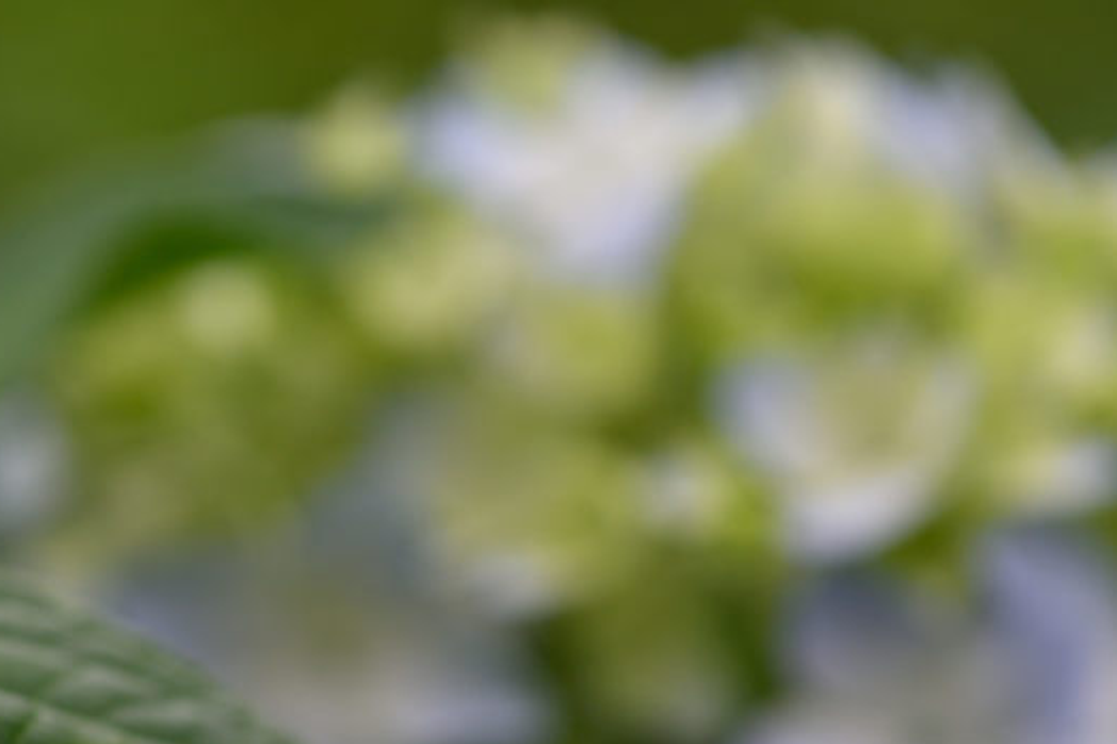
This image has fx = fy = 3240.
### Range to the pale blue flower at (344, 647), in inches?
13.5 inches.

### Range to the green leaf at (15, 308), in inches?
12.5 inches.

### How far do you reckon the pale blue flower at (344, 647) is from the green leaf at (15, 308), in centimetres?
5.3 centimetres.

